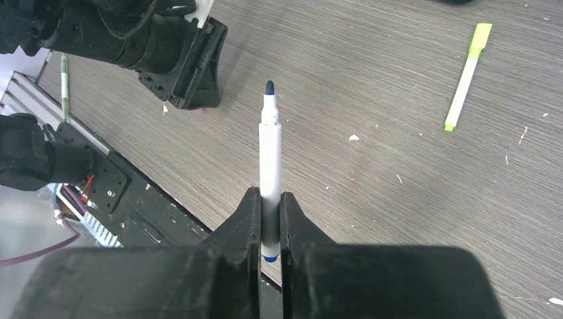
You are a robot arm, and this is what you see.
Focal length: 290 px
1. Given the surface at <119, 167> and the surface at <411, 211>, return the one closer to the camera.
surface at <411, 211>
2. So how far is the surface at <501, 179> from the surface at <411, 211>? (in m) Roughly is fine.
0.08
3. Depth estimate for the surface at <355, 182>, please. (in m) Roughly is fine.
0.31
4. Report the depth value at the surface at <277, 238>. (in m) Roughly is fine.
0.13
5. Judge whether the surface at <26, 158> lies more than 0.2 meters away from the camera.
yes
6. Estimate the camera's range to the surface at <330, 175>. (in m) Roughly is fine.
0.33
